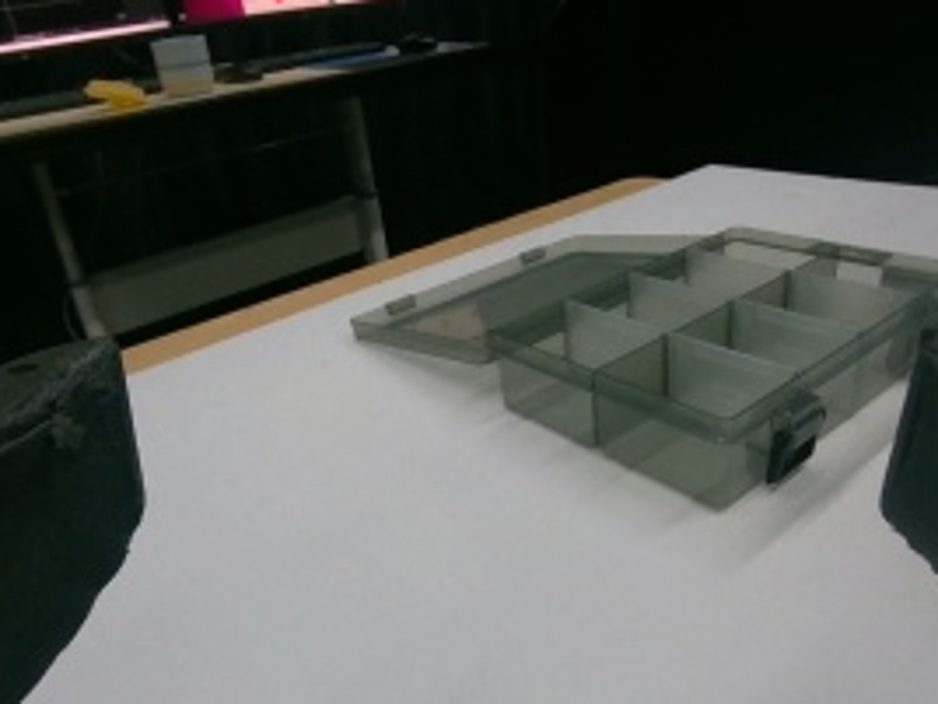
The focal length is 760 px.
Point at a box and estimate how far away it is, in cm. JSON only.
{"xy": [691, 352], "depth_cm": 32.5}
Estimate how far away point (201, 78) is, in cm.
134.8
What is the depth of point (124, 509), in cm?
8.2
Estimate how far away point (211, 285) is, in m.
1.762
